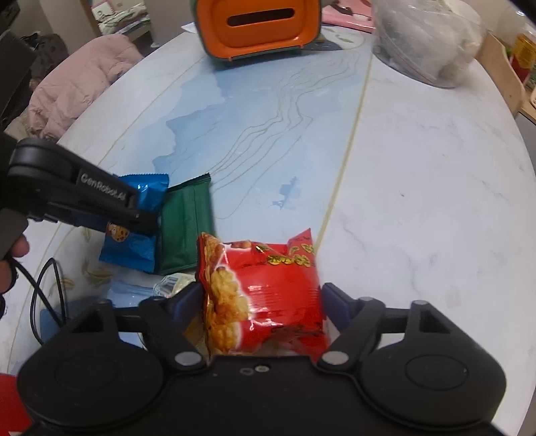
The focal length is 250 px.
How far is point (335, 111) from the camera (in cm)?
26.5
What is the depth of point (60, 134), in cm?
62.4
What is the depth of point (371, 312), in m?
0.08
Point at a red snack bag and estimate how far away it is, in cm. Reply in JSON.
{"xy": [261, 289], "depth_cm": 11.5}
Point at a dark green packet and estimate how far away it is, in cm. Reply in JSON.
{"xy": [187, 209], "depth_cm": 20.9}
